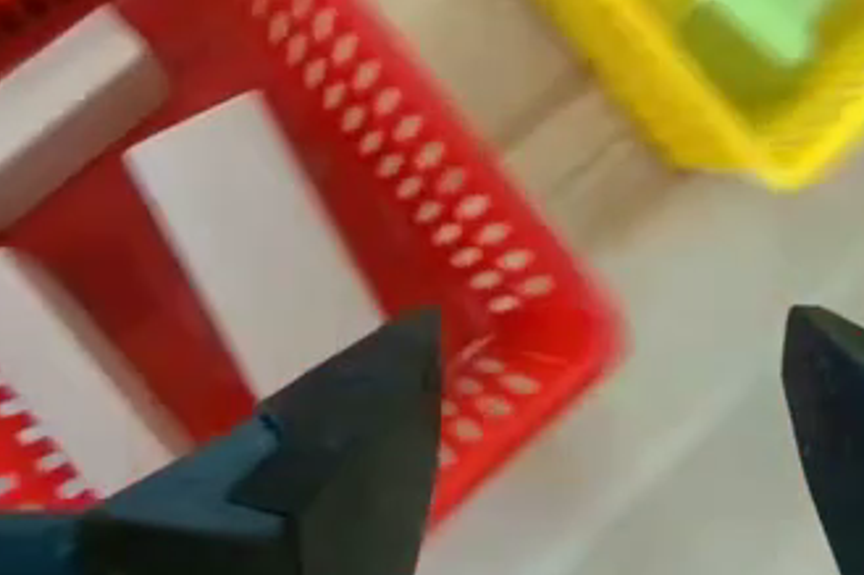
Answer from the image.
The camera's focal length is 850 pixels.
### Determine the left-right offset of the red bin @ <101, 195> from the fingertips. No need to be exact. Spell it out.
twelve centimetres to the left

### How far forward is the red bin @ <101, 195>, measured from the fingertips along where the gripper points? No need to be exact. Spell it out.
nine centimetres

